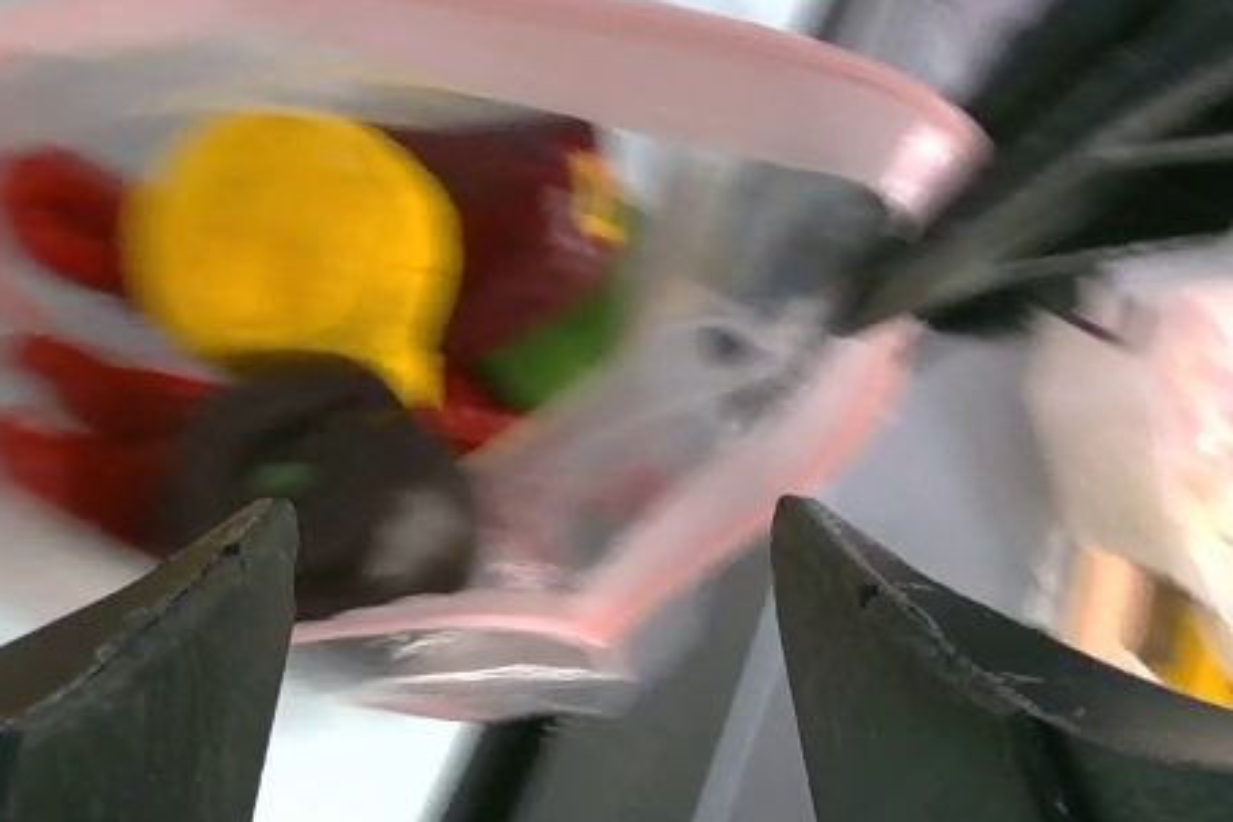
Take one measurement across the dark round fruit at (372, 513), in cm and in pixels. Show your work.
True size: about 6.1 cm
Edge pixels: (190, 422), (472, 563)
Size in pixels = sqrt((472 - 190)^2 + (563 - 422)^2) = 315 px
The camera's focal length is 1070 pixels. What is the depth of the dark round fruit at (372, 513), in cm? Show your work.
Depth = focal length * true size / size in pixels = 1070 * 6.1 / 315 = 20.7 cm
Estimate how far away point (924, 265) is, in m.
0.146
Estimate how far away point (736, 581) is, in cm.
51.2
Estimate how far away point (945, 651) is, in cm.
9.0
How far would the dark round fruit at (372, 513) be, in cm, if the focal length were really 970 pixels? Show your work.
Depth = focal length * true size / size in pixels = 970 * 6.1 / 315 = 18.8 cm
